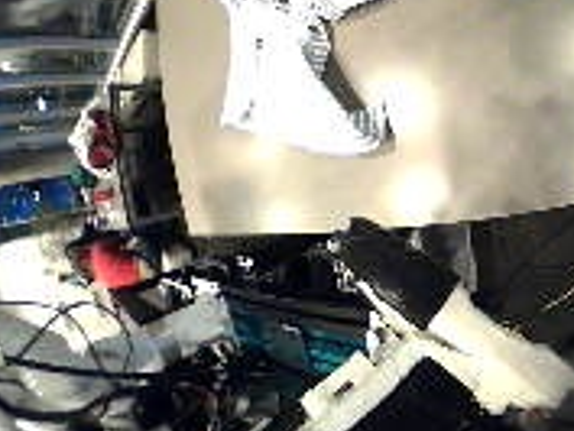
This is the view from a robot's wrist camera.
**Question:** Can you see the pale grey table? Yes or no?
**Answer:** yes

